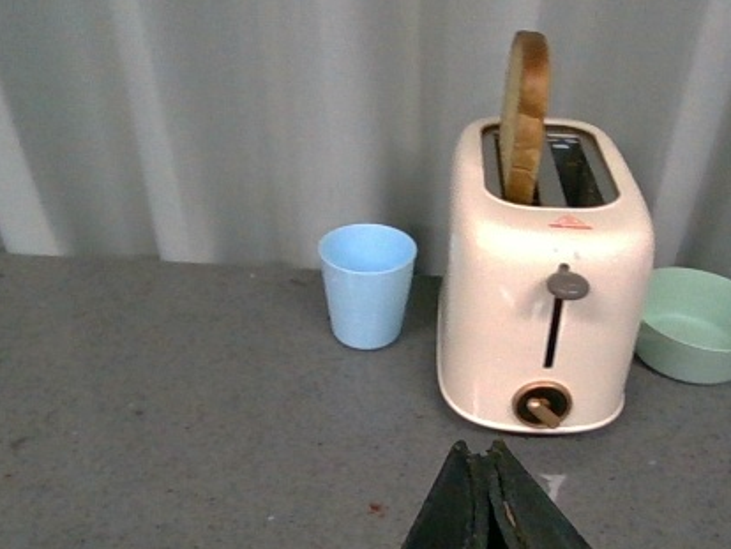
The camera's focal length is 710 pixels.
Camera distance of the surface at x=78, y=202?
71.7 cm.
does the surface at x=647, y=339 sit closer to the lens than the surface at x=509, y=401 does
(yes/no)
No.
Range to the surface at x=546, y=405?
46.4 cm.
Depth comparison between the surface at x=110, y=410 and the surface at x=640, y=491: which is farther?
The surface at x=110, y=410.
